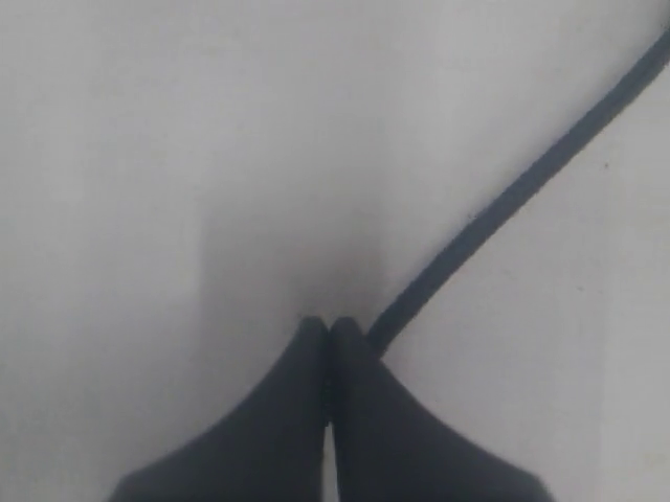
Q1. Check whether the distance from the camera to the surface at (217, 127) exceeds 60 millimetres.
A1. Yes.

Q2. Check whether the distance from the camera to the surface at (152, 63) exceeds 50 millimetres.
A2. Yes.

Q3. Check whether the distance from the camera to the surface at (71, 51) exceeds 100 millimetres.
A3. Yes.

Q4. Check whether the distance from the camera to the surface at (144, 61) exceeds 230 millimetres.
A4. No.

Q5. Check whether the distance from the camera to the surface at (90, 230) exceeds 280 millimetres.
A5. No.

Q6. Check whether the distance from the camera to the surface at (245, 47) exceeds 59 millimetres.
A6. Yes.

